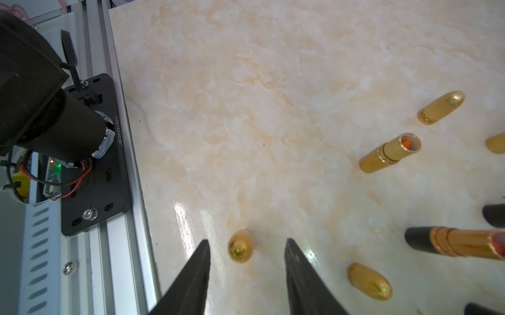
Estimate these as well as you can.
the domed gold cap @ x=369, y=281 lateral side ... right
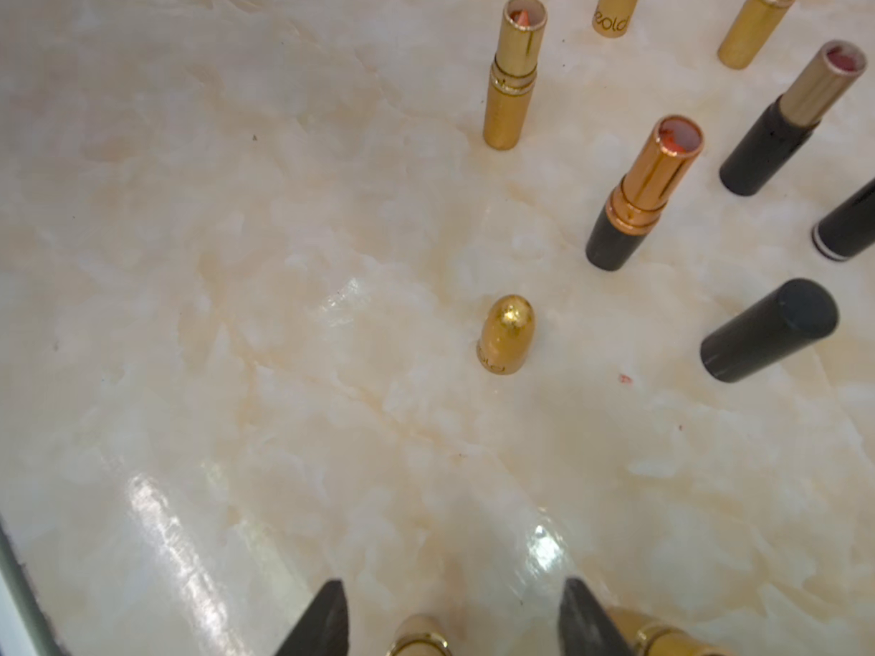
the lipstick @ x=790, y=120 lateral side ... right
